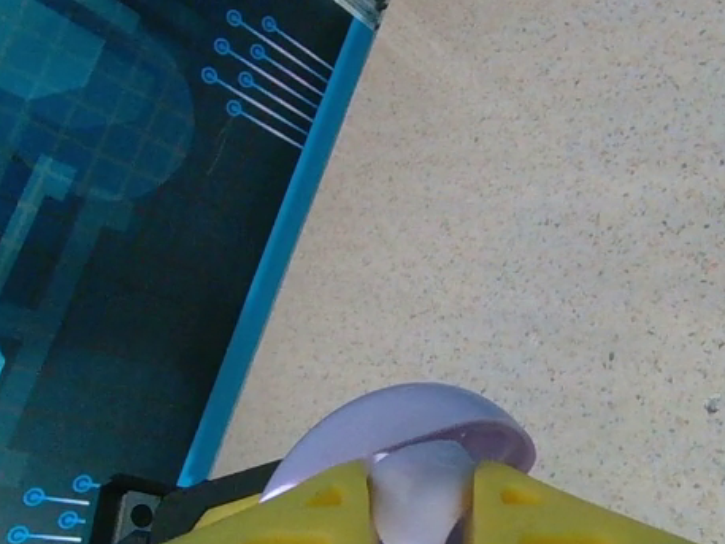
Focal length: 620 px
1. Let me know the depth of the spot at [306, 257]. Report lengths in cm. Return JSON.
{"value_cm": 65.5}
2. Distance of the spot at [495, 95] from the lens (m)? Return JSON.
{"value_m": 0.520}
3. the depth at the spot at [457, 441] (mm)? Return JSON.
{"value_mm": 96}
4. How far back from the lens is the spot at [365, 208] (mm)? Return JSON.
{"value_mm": 606}
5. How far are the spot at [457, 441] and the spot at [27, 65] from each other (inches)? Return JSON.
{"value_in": 25.1}
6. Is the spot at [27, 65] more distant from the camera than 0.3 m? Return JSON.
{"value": true}
